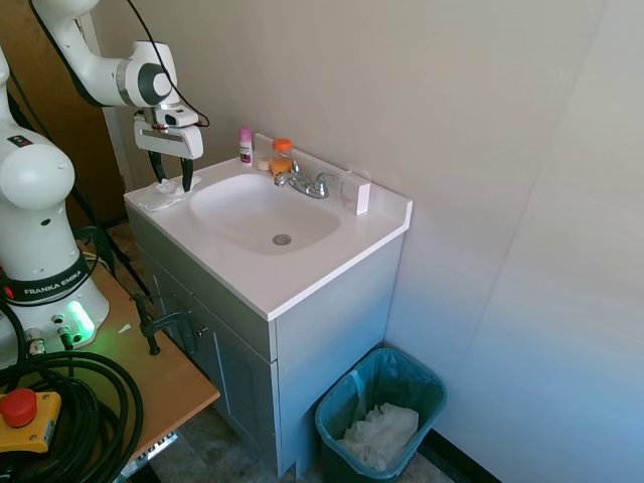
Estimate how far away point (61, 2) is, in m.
0.64
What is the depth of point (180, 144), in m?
0.96
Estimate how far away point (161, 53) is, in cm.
87.5
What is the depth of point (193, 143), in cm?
94.8
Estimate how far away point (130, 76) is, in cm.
80.3
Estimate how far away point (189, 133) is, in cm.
93.6
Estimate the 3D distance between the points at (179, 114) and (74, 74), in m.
0.21
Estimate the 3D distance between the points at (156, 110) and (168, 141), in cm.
8.0
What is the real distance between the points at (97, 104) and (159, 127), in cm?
13.9
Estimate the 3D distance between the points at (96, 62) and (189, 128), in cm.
22.0
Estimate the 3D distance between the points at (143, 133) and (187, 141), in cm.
15.7
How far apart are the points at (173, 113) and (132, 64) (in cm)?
13.8
